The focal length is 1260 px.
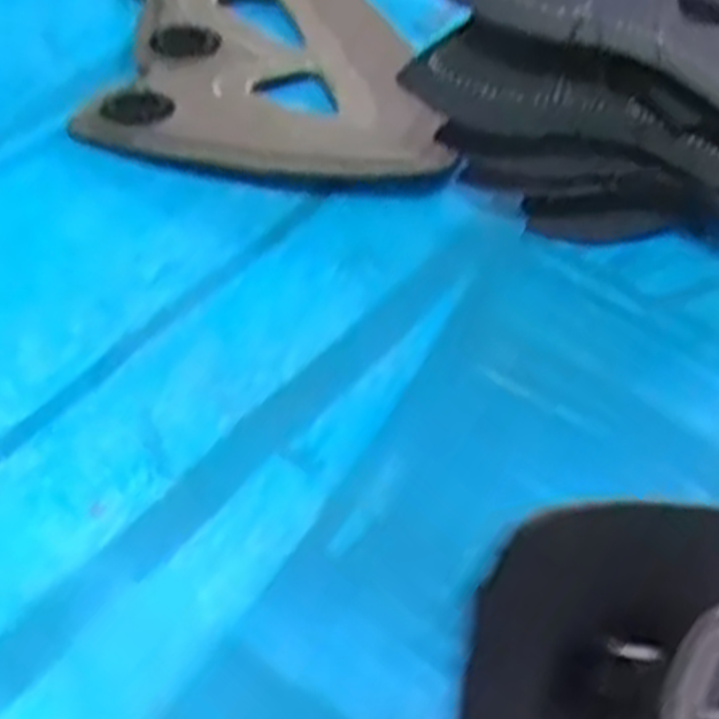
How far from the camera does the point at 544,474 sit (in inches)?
12.37

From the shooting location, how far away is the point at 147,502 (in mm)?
307

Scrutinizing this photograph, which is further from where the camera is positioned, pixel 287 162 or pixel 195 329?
pixel 287 162

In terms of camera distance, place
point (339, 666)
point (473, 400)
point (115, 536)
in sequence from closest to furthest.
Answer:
1. point (339, 666)
2. point (115, 536)
3. point (473, 400)

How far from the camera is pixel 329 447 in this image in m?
0.320

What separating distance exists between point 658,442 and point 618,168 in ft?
0.281

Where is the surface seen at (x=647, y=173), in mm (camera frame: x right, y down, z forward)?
(83, -54, 362)

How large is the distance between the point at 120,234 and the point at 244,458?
9.5cm

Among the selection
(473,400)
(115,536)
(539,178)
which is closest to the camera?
(115,536)

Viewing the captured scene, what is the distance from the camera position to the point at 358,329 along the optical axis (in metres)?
0.353

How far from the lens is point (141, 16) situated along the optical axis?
1.513 feet

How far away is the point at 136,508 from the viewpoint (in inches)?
12.03

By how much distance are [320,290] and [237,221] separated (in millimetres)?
38

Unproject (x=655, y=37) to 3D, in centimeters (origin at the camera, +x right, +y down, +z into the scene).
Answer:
(8.1, -8.8, 34.7)

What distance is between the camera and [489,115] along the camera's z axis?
0.359 metres

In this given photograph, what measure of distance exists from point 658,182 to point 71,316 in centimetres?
16.9

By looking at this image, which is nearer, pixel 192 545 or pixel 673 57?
pixel 192 545

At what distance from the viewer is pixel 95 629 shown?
0.276 m

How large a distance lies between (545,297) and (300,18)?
0.163 meters

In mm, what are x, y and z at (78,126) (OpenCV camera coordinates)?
(-88, -73, 414)

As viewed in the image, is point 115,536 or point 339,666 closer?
point 339,666

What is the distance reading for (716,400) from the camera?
0.335 m
